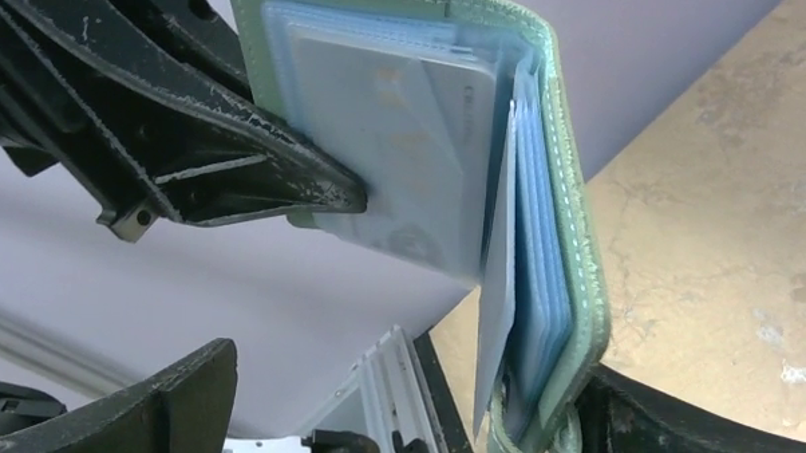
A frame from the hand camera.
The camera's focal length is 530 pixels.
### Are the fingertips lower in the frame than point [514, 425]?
No

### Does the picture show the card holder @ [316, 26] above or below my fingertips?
Above

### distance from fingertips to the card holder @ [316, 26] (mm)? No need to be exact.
About 86 millimetres

